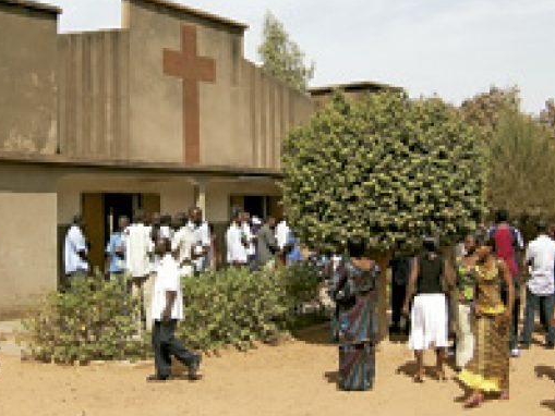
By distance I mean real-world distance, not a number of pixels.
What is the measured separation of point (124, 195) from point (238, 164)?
291cm

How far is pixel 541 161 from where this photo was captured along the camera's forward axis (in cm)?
2569

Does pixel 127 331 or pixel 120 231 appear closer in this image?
pixel 127 331

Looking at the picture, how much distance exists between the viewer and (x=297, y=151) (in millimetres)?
11065

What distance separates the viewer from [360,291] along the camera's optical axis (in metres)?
8.53

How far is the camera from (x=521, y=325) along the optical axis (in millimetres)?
12760

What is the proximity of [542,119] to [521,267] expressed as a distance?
39.2m

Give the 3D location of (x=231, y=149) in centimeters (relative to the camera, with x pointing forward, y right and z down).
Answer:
(1723, -107, -136)

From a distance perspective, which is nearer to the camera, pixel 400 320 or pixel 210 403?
pixel 210 403

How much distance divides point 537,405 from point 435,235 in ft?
7.98

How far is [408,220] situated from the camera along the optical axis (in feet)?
32.1

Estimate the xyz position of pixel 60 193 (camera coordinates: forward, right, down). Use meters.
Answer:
(14.20, -4.21, -0.28)

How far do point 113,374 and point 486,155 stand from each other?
5.92 meters

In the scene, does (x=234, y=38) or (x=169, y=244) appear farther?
(x=234, y=38)

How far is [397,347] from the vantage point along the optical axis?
10.7 metres

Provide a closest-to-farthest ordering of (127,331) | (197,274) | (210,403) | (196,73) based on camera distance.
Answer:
(210,403) → (127,331) → (197,274) → (196,73)

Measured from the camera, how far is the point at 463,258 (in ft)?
29.8

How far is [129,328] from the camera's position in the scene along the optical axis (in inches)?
379

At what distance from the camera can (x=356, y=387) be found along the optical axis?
27.7 ft

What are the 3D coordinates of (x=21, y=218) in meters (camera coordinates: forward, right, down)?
(12.13, -4.25, 0.18)

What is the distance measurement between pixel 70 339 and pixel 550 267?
21.4 feet

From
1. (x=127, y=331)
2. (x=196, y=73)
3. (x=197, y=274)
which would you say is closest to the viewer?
(x=127, y=331)

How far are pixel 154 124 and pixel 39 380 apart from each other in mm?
7426
